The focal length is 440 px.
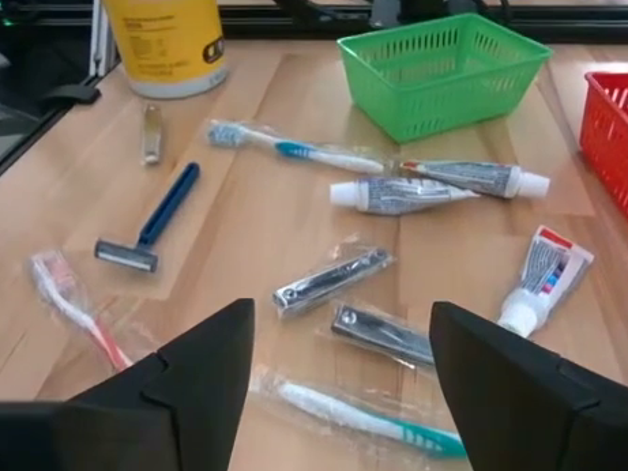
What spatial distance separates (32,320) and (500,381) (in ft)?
0.893

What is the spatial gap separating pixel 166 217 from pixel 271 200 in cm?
7.6

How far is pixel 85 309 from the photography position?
0.260 meters

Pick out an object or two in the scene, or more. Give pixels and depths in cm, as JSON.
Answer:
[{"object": "wrapped red toothbrush", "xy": [79, 309], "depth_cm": 25.7}, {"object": "teal toothbrush", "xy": [358, 417], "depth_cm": 20.5}, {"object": "blue-handled razor", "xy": [165, 211], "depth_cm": 31.3}]

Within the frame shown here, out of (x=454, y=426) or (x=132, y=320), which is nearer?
(x=454, y=426)

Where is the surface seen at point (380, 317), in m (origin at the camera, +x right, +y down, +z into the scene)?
(0.036, 0.045, 0.240)

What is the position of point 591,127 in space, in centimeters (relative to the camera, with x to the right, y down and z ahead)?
(21.1, -8.2, 33.6)

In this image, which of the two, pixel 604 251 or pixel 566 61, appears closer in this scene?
pixel 604 251

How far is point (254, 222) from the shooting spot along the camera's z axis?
0.313m

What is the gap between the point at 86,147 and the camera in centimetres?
39.4

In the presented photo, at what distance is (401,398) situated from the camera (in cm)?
21.6

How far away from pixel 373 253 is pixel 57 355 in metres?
0.191

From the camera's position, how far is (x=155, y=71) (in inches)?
16.83

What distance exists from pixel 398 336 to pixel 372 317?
0.66 inches

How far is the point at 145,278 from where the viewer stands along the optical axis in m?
0.279

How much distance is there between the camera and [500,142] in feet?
1.230

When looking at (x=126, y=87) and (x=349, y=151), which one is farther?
(x=126, y=87)

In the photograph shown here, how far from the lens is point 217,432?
0.077m
